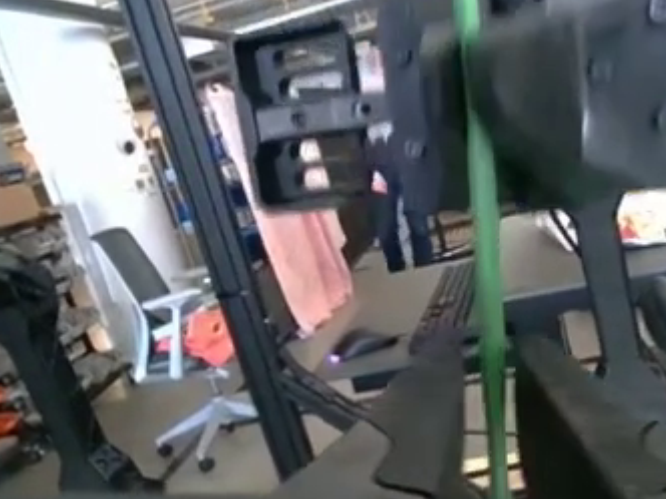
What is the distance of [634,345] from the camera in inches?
22.07

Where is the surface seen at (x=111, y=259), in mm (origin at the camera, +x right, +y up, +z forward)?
(-979, -46, 3088)

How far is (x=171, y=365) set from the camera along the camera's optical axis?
299.7 centimetres

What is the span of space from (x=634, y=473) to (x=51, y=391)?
738 millimetres

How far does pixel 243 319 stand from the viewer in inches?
26.34

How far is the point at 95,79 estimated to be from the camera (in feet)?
13.97

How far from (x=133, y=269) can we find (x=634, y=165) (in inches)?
123.48

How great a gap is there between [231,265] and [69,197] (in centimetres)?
388.7

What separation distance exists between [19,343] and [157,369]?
2450 millimetres

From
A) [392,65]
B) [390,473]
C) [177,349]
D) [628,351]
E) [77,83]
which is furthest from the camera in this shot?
[77,83]

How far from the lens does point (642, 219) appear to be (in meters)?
1.07

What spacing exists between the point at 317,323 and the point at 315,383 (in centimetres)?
405.9

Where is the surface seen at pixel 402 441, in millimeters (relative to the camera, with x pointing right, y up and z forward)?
(7, -20, 68)

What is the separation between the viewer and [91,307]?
4.69 meters

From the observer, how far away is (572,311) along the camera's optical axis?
3.347 feet

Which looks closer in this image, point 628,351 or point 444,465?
point 444,465

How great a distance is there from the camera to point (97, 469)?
2.486 ft

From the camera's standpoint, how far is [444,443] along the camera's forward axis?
0.07 m

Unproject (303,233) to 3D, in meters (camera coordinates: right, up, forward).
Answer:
(-0.201, 0.122, 5.069)

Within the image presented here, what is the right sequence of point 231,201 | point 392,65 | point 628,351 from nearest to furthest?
point 392,65, point 628,351, point 231,201

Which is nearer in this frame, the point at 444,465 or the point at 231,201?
the point at 444,465

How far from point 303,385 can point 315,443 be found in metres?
0.12

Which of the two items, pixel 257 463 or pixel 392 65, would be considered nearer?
pixel 392 65
